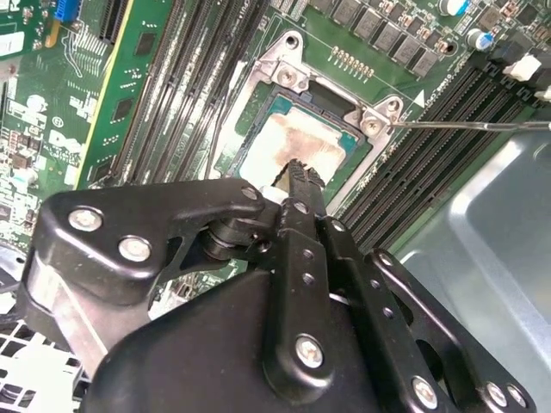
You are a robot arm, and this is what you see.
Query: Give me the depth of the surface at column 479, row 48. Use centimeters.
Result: 14.0
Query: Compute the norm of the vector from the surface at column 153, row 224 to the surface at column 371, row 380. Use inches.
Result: 2.3
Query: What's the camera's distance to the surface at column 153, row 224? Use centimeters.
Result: 7.7
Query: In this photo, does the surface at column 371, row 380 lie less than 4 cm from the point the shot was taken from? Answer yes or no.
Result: no
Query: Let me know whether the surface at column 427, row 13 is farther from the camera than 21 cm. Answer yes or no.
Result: no
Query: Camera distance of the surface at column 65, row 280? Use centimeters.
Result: 6.5
